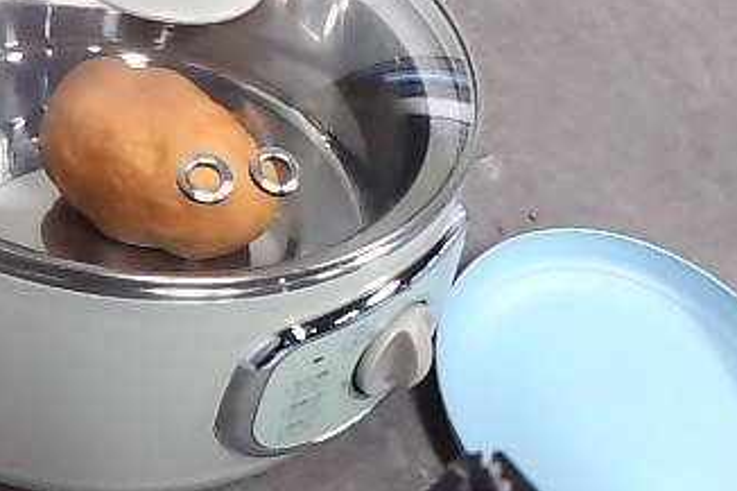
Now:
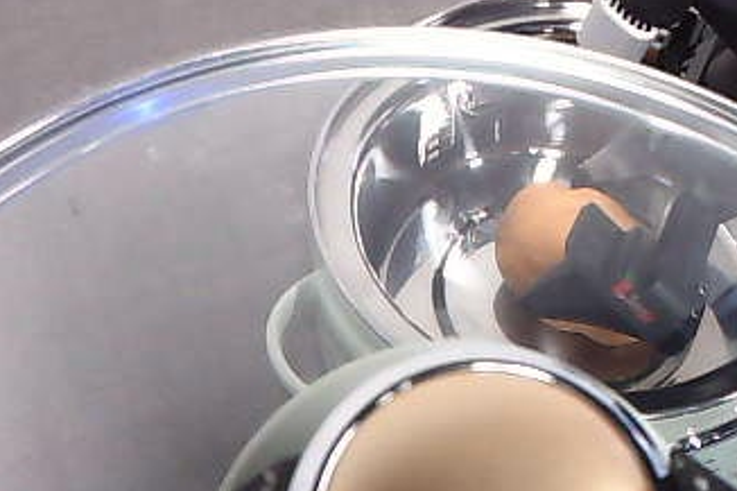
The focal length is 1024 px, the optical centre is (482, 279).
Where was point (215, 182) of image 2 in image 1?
out of view
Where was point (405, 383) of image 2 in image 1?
moved
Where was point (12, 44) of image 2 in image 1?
out of view
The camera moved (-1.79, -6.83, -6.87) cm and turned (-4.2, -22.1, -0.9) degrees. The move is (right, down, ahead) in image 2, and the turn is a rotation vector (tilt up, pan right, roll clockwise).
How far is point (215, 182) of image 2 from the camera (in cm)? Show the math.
Match in image 1: out of view, so can't triangulate
Depth by eye ≈ 60.2 cm
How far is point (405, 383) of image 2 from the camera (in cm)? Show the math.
Match in image 1: it moved, so can't triangulate
Depth by eye ≈ 11.5 cm
